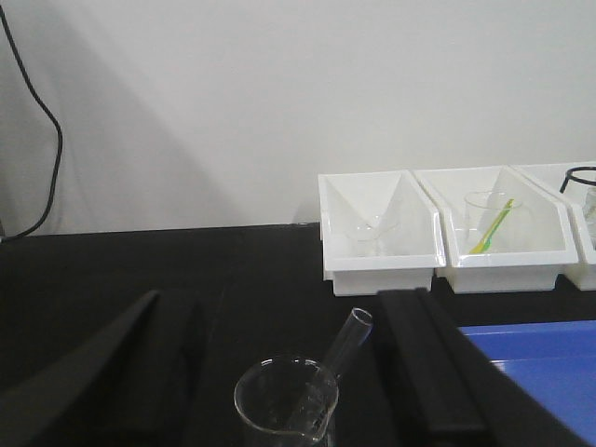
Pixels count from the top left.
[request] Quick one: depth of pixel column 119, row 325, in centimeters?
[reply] It's roughly 9.4 cm from the lens.
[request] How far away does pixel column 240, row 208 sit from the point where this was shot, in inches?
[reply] 34.4 in or so.
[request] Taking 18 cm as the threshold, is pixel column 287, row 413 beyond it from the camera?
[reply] yep
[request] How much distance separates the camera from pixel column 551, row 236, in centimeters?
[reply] Estimated at 59.7 cm.
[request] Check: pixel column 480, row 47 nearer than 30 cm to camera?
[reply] nope
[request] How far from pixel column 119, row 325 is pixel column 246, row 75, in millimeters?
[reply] Best guess: 738 mm.
